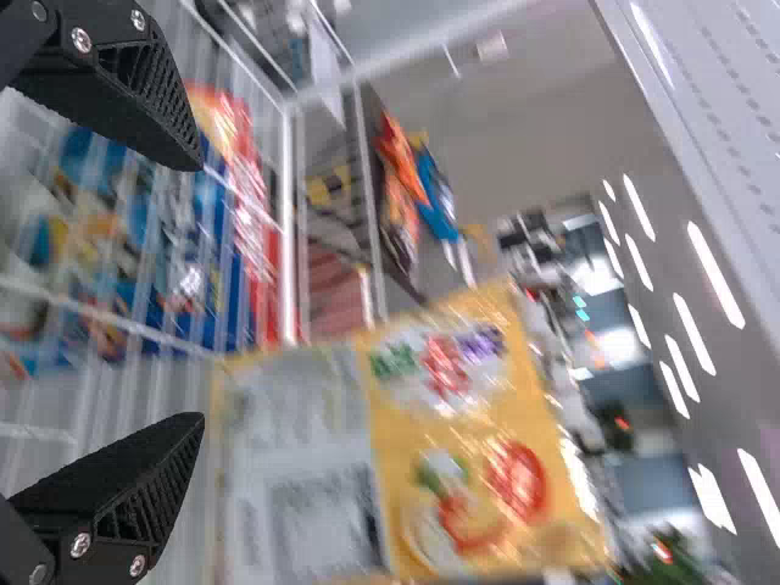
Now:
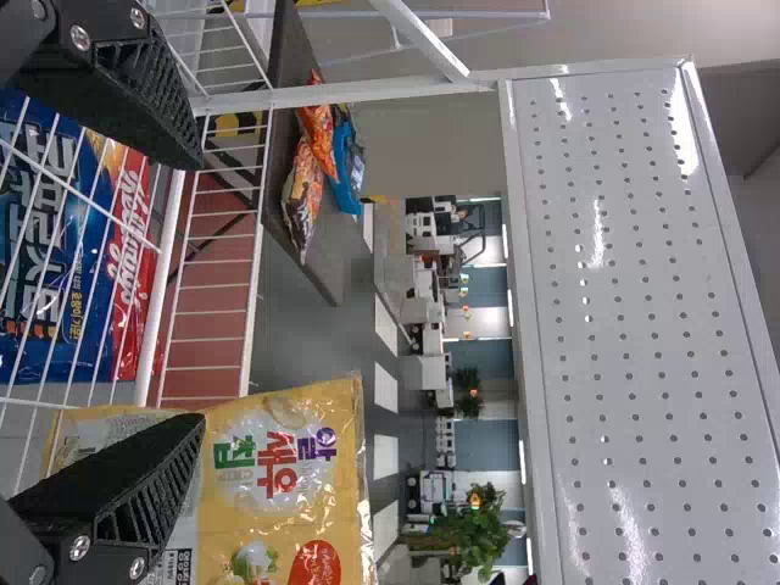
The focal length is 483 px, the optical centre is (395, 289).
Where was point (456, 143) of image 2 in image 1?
[538, 151]
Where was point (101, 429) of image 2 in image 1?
[256, 374]
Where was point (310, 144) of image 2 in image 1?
[396, 175]
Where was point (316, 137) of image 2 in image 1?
[400, 167]
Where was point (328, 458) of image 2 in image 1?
[499, 356]
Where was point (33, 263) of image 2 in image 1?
[170, 241]
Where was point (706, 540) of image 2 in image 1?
out of view
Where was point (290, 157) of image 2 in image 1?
[380, 188]
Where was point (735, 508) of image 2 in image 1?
out of view
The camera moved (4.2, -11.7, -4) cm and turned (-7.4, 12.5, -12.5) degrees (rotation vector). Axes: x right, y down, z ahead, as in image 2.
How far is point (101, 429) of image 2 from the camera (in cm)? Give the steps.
Match in image 1: (256, 374)
Lens distortion: small
Corrected for the turn = (256, 374) rotated by (7.4, -12.5, 12.5) degrees = (125, 269)
Shift in y = 269 - 429 = -160 px
Pixels from centre = 269 - 289 = -20 px
Depth = (focal length * move down - pixels from centre * move ahead) / shift = (483 * (-11.7) - (-20) * (-4)) / (-160) = (-5651.1 - 80) / (-160) = -5731.1 / (-160) = 35.8 cm
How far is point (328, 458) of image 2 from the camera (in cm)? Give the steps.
Match in image 1: (499, 356)
Lens distortion: small
Corrected for the turn = (499, 356) rotated by (7.4, -12.5, 12.5) degrees = (383, 302)
Shift in y = 302 - 458 = -156 px
Pixels from centre = 302 - 289 = 13 px
Depth = (focal length * move down - pixels from centre * move ahead) / shift = (483 * (-11.7) - 13 * (-4)) / (-156) = (-5651.1 - (-52)) / (-156) = -5599.1 / (-156) = 35.9 cm
